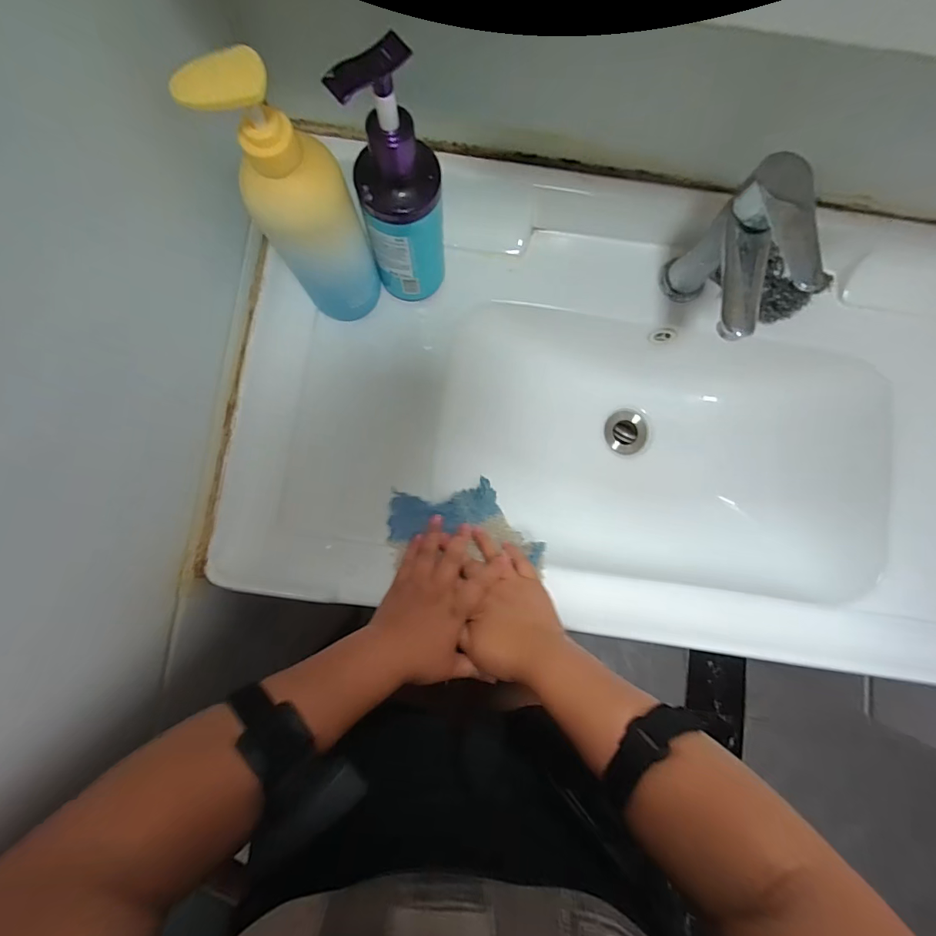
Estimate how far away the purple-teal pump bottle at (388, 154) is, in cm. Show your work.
Endpoints: (361, 52), (431, 296)
True size ~ 21.2 cm
Size in the image = sqrt((431 - 361)**2 + (296 - 52)**2) = 254 px
Focal length ~ 450 px
Depth = focal length * true size / size in the image = 450 * 21.2 / 254 = 37.6 cm
